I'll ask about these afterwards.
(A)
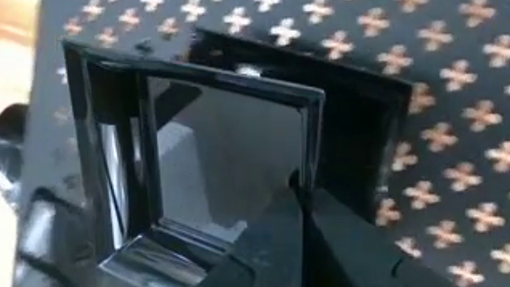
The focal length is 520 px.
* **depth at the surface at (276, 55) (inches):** 5.8
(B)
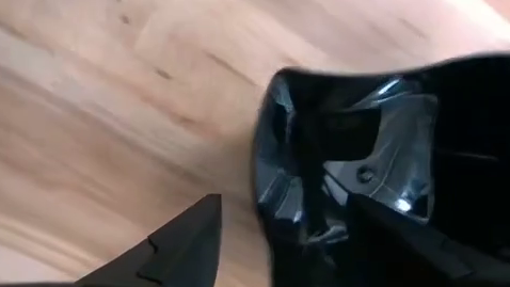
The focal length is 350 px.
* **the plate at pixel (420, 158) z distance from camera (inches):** 4.7
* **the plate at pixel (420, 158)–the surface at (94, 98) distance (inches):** 4.4
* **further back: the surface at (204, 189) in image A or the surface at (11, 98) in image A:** surface at (11, 98) in image A
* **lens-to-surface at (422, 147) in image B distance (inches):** 4.7
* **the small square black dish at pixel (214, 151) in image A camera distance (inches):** 5.2
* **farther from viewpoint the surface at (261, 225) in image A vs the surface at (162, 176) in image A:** surface at (162, 176) in image A
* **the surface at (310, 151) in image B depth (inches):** 4.7
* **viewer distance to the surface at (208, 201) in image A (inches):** 5.4
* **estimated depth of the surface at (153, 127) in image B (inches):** 4.7
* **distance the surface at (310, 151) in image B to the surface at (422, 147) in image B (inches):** 1.6
